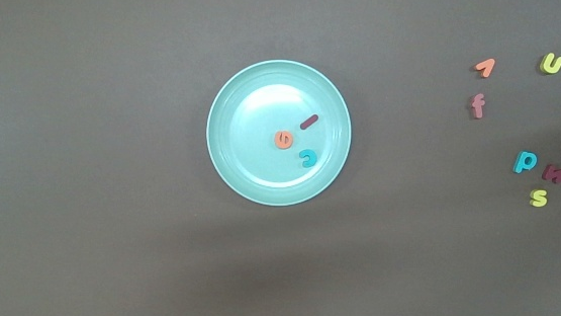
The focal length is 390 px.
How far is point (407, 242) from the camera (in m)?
0.580
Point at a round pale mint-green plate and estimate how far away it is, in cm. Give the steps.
Position in the image: (269, 98)
Edge pixels: (278, 60), (278, 205)
Apparent size = 205 - 60 = 145 px
Physical size ≈ 19.7 cm
Distance from the camera = focal length * physical size / apparent size = 390 * 19.7 / 145 = 53.0 cm
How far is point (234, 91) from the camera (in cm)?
54.1
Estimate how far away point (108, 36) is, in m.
0.544
